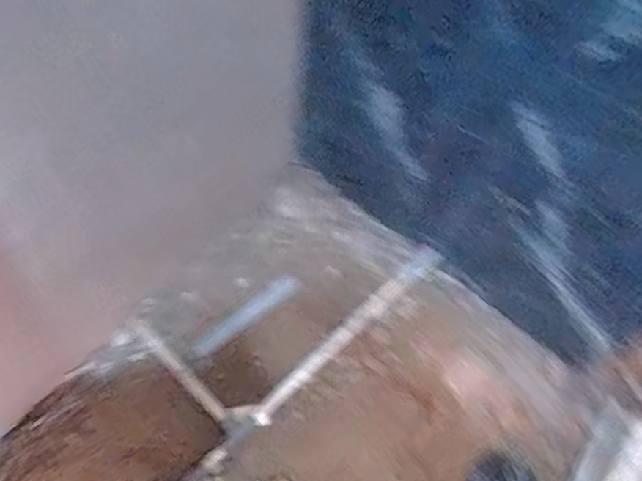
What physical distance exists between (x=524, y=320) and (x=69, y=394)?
3.769 feet

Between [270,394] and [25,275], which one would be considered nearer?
[25,275]

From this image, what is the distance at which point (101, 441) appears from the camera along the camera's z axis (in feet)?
4.281

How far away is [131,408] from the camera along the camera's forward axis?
134.3 centimetres

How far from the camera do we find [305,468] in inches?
54.17

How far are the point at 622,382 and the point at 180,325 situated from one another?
3.636 feet

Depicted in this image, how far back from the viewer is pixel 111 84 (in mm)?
869

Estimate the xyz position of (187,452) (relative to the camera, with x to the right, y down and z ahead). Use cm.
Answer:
(-31.8, 50.7, 130.3)

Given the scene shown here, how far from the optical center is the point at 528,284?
136.2 cm

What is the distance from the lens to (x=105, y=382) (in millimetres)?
1358

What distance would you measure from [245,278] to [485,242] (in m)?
0.632

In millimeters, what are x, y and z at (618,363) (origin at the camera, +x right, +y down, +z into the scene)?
(714, 295, 1311)

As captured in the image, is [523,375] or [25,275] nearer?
[25,275]

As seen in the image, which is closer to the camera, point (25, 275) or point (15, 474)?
point (25, 275)

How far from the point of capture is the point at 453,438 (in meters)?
1.384

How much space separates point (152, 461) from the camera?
1.293 m

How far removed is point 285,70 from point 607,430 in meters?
1.158

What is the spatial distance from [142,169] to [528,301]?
969 millimetres

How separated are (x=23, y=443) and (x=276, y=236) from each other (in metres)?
0.777

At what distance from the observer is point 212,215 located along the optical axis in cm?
138.6

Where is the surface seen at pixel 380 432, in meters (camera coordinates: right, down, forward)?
(0.154, 0.496, 1.411)
